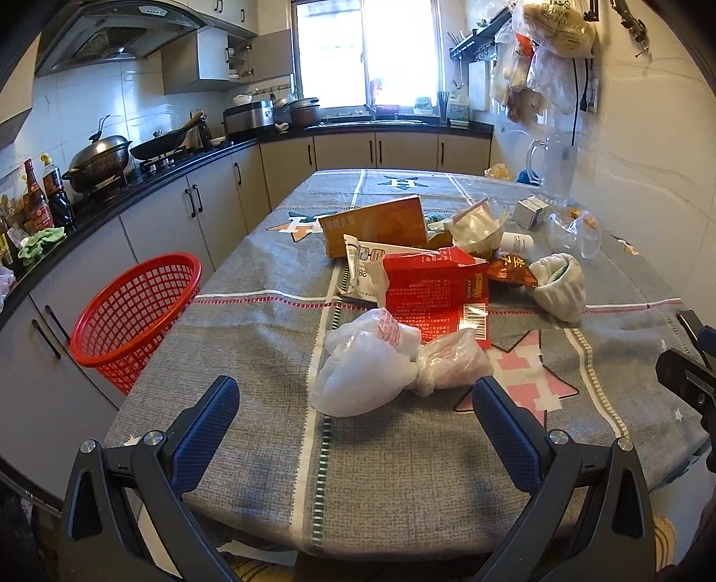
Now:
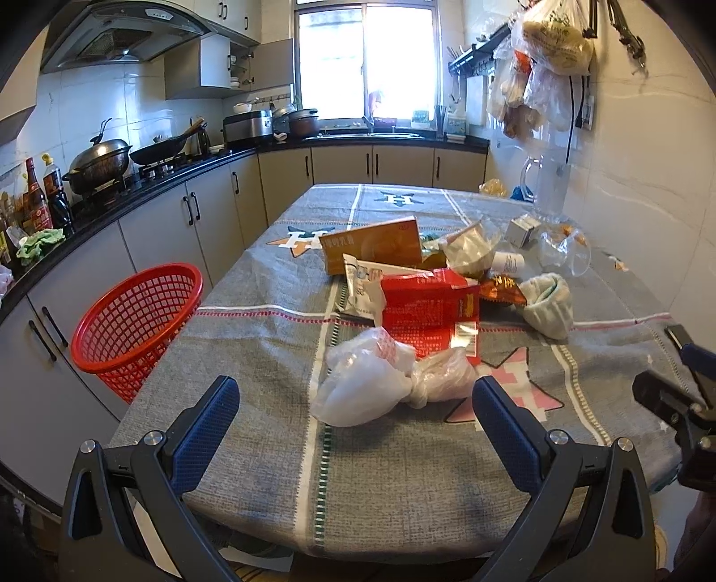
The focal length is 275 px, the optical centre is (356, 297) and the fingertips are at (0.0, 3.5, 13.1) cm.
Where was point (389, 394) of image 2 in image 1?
[392, 380]
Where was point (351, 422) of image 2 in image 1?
[352, 412]
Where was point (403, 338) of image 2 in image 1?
[408, 320]
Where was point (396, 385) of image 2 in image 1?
[400, 370]
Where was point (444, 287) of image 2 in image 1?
[450, 265]
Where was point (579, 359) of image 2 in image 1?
[593, 343]
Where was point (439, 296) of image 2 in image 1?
[446, 276]
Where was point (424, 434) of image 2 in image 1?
[432, 424]
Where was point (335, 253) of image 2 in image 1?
[336, 235]
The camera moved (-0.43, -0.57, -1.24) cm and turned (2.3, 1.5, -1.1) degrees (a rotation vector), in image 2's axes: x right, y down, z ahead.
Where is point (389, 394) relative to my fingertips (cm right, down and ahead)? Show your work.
Same point in image 1: (392, 380)
Lens distortion: small
Corrected for the turn = (392, 380) rotated by (-2.3, -1.5, 1.1) degrees = (383, 393)
Disparity in x = 383 − 389 = -6 px, too small to triangulate
Estimated depth ≈ 14.0 cm
Right of the camera ≈ 1.8 cm
Down from the camera ≈ 5.2 cm
From the fingertips = (right, down, depth) − fingertips = (1.8, 5.2, 14.0) − (0.0, 3.5, 13.1) = (1.8, 1.7, 0.9) cm
If I closed now, would that point be between the fingertips? no
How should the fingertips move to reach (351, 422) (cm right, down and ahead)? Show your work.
Same point in image 1: (352, 412)
Lens distortion: small
Corrected for the turn = (352, 412) rotated by (-2.3, -1.5, 1.1) degrees = (342, 425)
Disparity in x = 342 − 351 = -9 px, too small to triangulate
Estimated depth ≈ 13.8 cm
Right of the camera ≈ -0.2 cm
Down from the camera ≈ 6.8 cm
From the fingertips = (right, down, depth) − fingertips = (-0.2, 6.8, 13.8) − (0.0, 3.5, 13.1) = (-0.2, 3.3, 0.7) cm
If I closed now, would that point be between the fingertips? no
